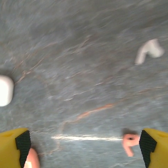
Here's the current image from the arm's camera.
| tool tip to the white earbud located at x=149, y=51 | 12.7 cm |
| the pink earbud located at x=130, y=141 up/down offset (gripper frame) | Down 7.0 cm |
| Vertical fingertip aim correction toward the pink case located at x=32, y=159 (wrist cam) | Down |
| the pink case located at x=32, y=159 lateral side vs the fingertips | Left |
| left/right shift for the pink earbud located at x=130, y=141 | Right 5.8 cm |
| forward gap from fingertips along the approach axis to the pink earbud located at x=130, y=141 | 5.3 cm |
